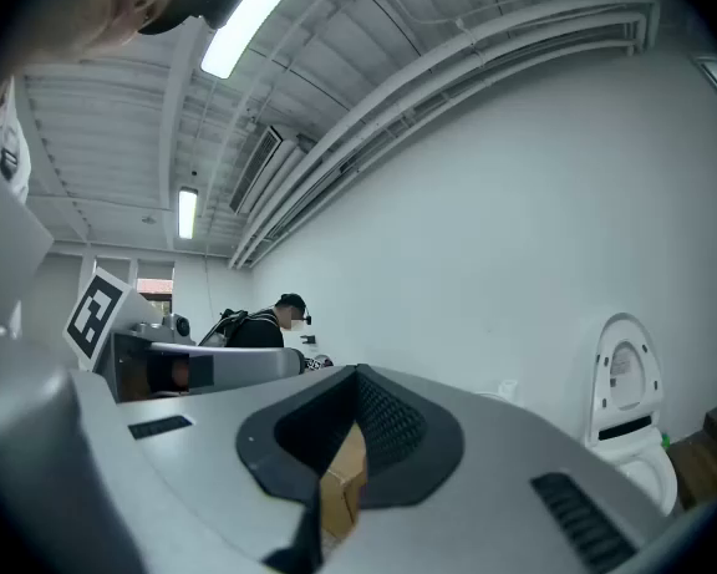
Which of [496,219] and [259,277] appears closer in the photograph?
[496,219]

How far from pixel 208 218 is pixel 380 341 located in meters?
2.921

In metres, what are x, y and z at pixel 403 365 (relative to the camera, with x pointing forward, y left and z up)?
(1.294, -0.325, -0.570)

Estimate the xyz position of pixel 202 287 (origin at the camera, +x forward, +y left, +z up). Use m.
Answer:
(3.012, 2.980, -0.039)

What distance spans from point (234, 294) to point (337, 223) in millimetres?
2887

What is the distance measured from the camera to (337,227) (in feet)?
5.950

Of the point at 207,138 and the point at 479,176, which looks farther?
the point at 207,138

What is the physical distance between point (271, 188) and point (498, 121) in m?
2.021

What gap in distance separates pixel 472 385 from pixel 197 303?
4135mm

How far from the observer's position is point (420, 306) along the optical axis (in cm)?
122.3

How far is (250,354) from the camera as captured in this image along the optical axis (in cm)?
10.7

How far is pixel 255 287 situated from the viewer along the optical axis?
3.550m

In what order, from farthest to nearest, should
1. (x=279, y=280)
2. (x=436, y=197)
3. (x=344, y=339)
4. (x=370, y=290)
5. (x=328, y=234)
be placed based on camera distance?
(x=279, y=280) → (x=328, y=234) → (x=344, y=339) → (x=370, y=290) → (x=436, y=197)

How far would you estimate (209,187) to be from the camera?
1463 millimetres

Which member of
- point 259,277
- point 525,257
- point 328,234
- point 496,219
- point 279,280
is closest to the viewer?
point 525,257

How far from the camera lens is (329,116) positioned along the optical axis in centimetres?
125.8

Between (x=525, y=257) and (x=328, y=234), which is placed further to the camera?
(x=328, y=234)

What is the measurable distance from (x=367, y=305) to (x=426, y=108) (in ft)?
5.222

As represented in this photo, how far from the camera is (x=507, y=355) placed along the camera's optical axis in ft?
2.768

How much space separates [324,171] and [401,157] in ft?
2.201

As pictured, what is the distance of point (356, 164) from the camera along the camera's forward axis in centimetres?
150.8

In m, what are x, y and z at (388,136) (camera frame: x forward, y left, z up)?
(1.248, -0.244, 1.215)

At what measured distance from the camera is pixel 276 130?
1.168m
